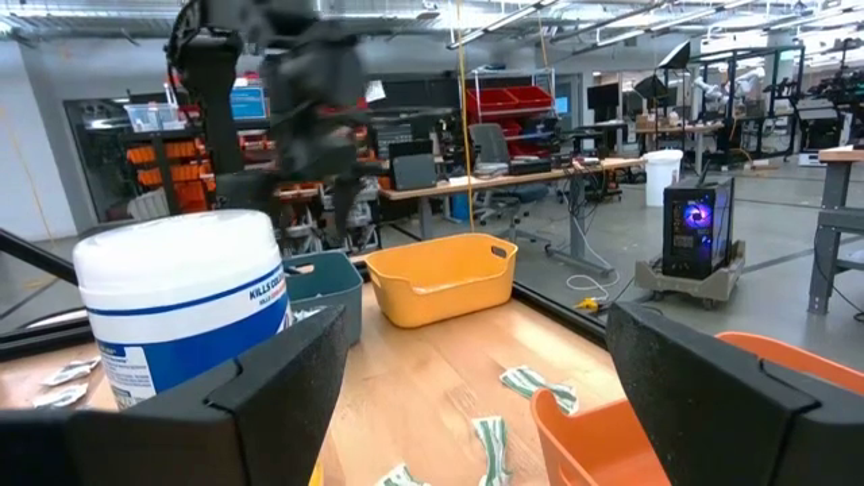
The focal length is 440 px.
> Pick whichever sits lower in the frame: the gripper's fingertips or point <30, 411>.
point <30, 411>
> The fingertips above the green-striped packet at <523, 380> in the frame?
yes
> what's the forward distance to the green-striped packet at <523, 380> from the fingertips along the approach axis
0.266 metres
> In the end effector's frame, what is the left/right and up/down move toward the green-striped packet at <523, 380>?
right: 0.078 metres / down: 0.224 metres
